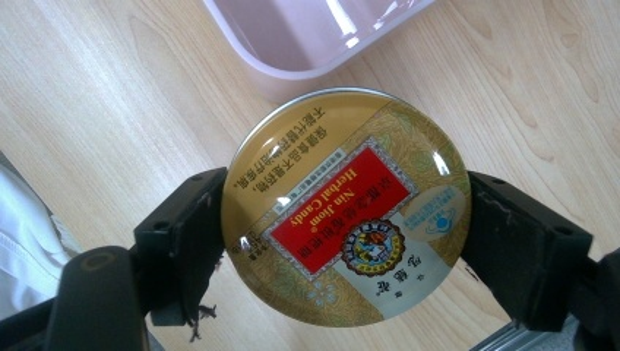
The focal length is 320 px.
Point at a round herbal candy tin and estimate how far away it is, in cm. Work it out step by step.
Location: (347, 206)
Endpoints: (222, 207), (470, 207)
Span in pixels = 470 - 222 = 248 px
True span: about 6.5 cm
Depth = focal length * true span / span in pixels = 320 * 6.5 / 248 = 8.4 cm
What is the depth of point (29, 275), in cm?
28.0
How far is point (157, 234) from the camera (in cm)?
6.5
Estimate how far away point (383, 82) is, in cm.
24.4
